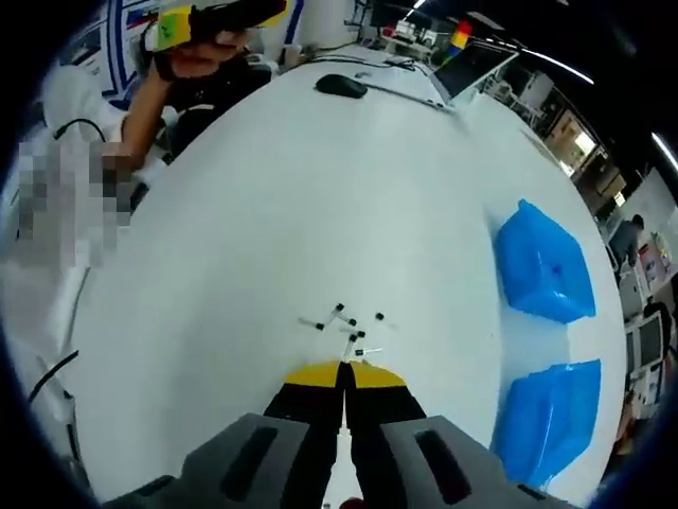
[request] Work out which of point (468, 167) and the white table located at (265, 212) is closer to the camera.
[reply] the white table located at (265, 212)
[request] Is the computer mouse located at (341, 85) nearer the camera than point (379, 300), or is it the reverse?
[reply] point (379, 300)
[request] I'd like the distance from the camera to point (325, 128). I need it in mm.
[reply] 275 mm
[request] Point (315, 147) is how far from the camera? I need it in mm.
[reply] 248 mm
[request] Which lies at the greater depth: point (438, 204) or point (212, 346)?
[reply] point (438, 204)
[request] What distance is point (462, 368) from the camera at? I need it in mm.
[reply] 148 mm
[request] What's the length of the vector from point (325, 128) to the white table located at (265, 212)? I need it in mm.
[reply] 168 mm
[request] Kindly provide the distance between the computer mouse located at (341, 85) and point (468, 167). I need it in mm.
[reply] 272 mm
